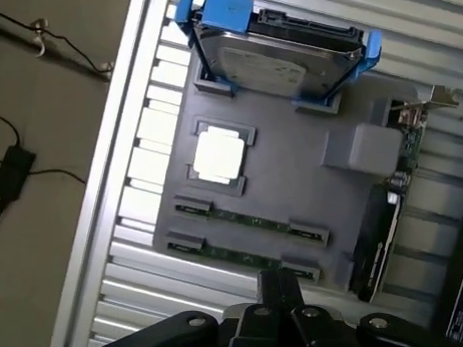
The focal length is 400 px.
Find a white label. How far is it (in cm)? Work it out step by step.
Position in the image: (253, 70)
Endpoints: (220, 63), (301, 82)
Span in pixels = sqrt((301 - 220)**2 + (82 - 63)**2) = 83 px
Real span ~ 6.3 cm
Depth = focal length * real span / span in pixels = 400 * 6.3 / 83 = 30.4 cm
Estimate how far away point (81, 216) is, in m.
0.39
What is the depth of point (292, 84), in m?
0.31
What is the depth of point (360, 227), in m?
0.37
